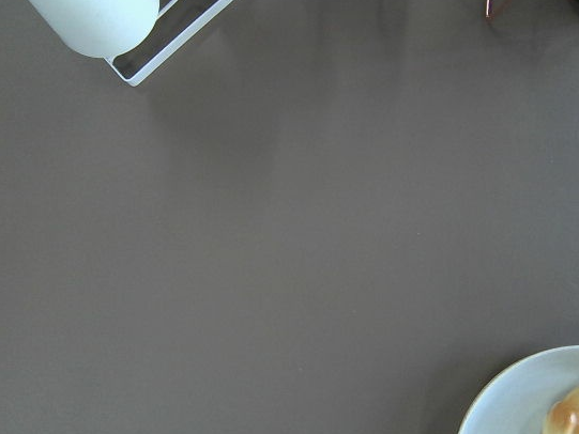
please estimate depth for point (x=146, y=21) I'd estimate 33.2 cm.
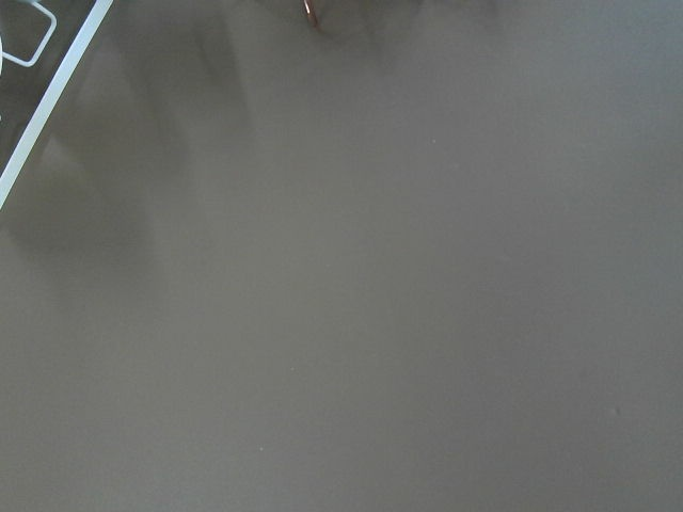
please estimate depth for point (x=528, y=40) I'd estimate 38.5 cm.
